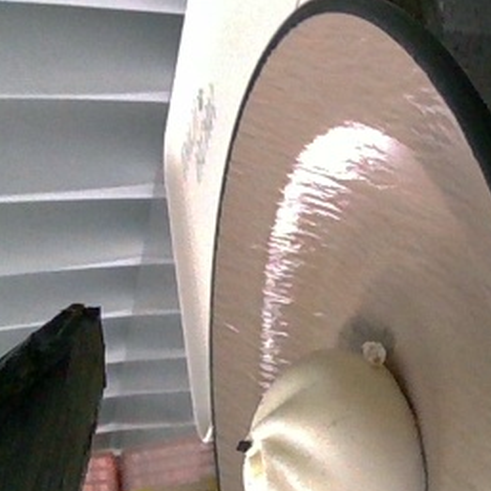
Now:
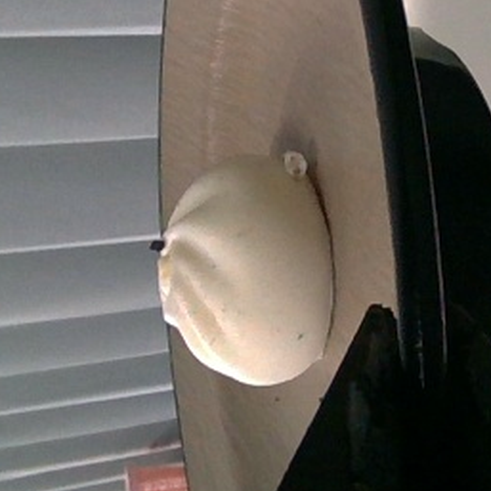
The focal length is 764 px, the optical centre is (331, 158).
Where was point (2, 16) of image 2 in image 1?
out of view
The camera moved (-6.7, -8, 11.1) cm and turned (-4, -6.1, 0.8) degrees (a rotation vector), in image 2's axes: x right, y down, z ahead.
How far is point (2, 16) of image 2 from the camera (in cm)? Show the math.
Match in image 1: out of view, so can't triangulate
Depth by eye ≈ 44.2 cm
